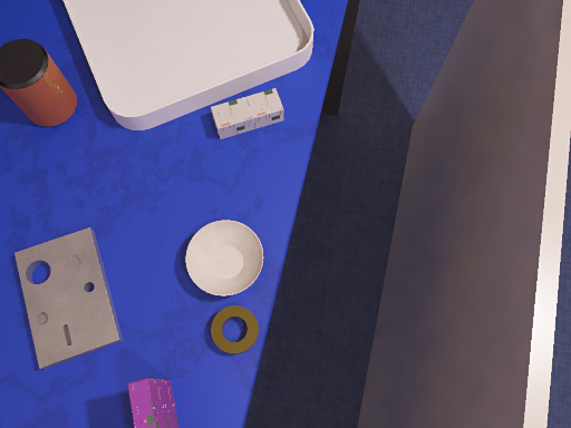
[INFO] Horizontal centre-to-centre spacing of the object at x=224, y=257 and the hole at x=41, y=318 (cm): 23.9
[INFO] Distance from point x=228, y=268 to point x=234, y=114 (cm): 21.3
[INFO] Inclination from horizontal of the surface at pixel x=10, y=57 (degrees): 0
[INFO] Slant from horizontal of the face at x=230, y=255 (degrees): 0
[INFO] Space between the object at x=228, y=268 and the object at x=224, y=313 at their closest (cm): 1.7
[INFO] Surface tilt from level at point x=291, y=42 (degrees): 0
